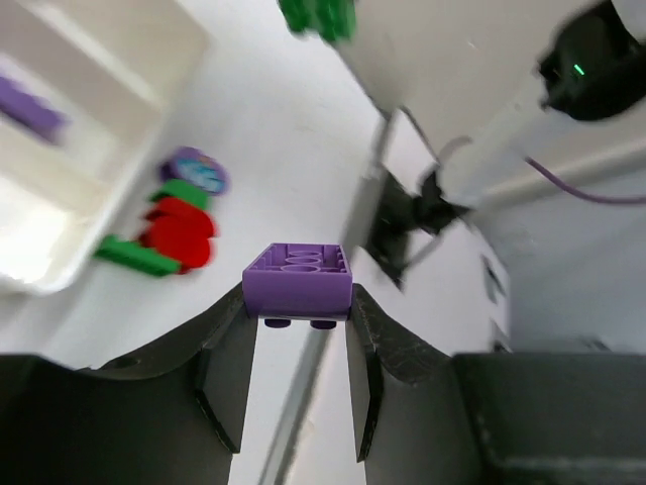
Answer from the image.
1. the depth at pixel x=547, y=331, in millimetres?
2416 mm
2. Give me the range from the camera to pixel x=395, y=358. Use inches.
3.1 in
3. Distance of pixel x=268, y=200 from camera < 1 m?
Yes
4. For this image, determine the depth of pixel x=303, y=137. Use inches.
22.6 in
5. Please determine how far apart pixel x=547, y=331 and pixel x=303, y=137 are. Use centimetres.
243.9 cm
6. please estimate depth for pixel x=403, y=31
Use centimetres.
74.0 cm
